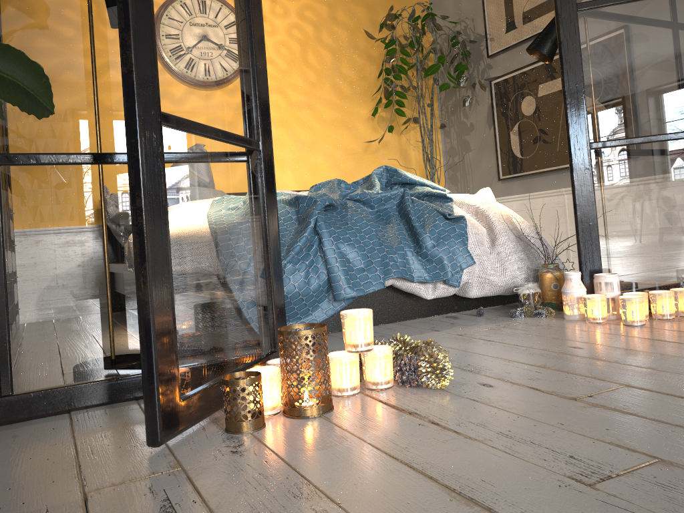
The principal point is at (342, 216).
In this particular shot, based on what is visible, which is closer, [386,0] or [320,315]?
[320,315]

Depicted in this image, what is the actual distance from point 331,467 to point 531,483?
0.32 m

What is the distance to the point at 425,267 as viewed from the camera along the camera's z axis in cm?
245

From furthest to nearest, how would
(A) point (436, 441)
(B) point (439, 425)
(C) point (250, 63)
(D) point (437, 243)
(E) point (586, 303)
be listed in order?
(D) point (437, 243) → (E) point (586, 303) → (C) point (250, 63) → (B) point (439, 425) → (A) point (436, 441)

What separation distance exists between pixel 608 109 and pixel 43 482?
86.5 inches

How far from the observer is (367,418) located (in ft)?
4.05

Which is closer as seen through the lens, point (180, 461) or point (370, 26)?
point (180, 461)

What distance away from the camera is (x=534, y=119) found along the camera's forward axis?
4.32m

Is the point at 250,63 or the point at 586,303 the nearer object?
the point at 250,63

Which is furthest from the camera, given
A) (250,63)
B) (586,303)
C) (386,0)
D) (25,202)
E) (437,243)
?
(386,0)

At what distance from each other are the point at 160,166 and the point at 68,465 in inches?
23.3

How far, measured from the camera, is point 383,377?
1.43 m

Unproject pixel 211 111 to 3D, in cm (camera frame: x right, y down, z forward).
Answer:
(-32, -25, 144)

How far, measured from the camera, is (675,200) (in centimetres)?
223

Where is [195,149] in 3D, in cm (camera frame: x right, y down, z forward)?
(-34, -15, 135)

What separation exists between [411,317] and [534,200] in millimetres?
2256

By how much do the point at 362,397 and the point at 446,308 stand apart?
1.29 meters

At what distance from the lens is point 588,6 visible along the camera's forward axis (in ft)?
7.62

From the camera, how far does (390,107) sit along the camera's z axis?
16.8 ft

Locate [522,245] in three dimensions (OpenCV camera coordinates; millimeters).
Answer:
(815, 132, 2664)

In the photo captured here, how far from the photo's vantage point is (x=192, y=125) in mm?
1342

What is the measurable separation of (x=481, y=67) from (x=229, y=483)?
14.5ft

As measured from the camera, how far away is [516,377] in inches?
57.6
